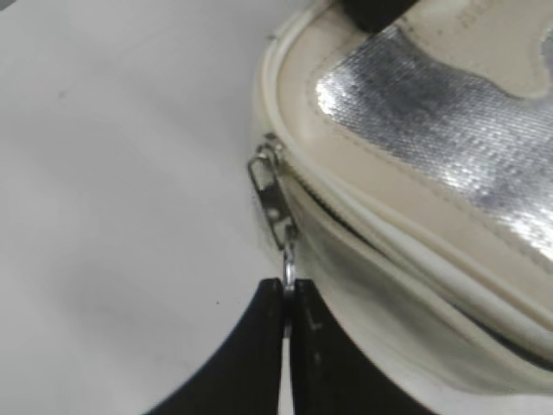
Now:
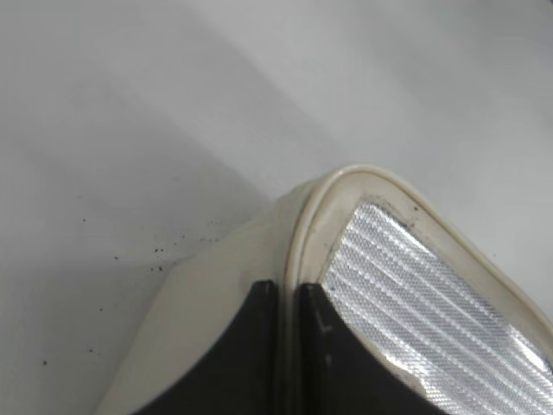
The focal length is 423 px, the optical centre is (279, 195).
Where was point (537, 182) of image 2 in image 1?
out of view
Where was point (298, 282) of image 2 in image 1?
moved
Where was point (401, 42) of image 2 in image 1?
out of view
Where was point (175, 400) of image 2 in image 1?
on the gripper
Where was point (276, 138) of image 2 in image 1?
out of view
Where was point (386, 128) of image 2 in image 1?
out of view
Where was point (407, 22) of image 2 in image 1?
out of view
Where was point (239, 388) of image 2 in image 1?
on the gripper
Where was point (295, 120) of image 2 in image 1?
out of view
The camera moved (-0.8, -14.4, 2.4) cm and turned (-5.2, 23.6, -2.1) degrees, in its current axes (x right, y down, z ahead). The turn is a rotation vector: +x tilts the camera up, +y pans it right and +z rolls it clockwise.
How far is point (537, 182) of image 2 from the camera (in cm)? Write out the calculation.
Match in image 1: out of view, so can't triangulate
Depth ≈ 36.6 cm
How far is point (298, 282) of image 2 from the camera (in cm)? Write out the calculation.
Match in image 1: it moved, so can't triangulate
Depth ≈ 11.4 cm
